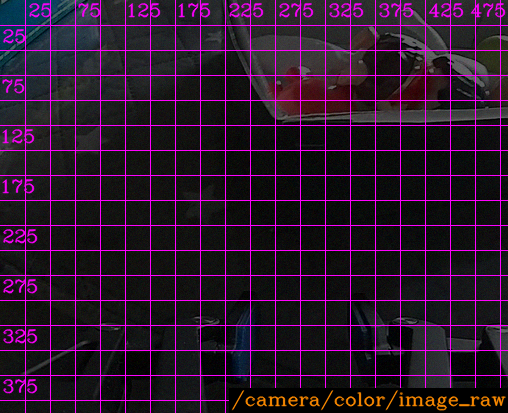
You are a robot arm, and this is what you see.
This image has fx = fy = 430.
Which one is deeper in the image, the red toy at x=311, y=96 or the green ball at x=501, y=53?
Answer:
the green ball
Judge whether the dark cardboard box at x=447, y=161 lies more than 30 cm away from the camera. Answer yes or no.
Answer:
no
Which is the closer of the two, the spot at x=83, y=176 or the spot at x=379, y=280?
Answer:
the spot at x=379, y=280
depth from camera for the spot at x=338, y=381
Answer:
approximately 16.6 cm
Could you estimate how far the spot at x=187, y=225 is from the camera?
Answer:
approximately 21.9 cm
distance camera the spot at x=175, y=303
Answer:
approximately 19.0 cm
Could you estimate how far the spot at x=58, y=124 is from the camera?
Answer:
approximately 27.2 cm
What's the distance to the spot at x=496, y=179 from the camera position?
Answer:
approximately 21.6 cm
